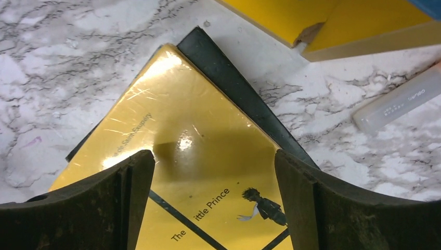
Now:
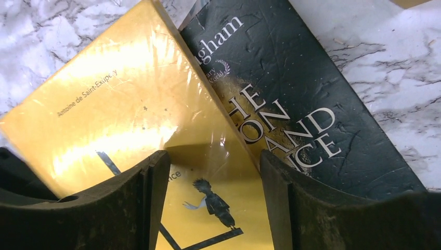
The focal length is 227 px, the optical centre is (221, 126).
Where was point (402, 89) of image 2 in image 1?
[316, 118]
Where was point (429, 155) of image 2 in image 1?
[340, 165]
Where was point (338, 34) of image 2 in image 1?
[269, 77]
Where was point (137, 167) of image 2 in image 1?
on the gripper
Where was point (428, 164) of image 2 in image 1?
[339, 172]
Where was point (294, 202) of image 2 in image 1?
on the gripper
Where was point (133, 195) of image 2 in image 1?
on the gripper
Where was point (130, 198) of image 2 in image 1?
on the gripper
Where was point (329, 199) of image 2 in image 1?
on the gripper
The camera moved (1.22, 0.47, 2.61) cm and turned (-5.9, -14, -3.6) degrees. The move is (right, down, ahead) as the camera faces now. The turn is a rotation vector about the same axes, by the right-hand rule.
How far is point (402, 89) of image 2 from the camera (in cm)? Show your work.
Match in image 1: (316, 118)
Lens distortion: small
Corrected for the turn = (316, 118) rotated by (5.9, 14, 3.6) degrees = (393, 100)
Parallax in y = 100 - 89 = 11 px
Pixels from centre = 100 - 126 = -26 px
Depth = (focal length * move down - pixels from centre * move ahead) / parallax = (227 * 0.47 - (-26) * 2.61) / 11 = (106.69 - (-67.86)) / 11 = 174.55 / 11 = 15.9 cm
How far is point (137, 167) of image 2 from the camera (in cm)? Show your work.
Match in image 1: it moves with the camera, so can't triangulate
Depth: about 10.9 cm
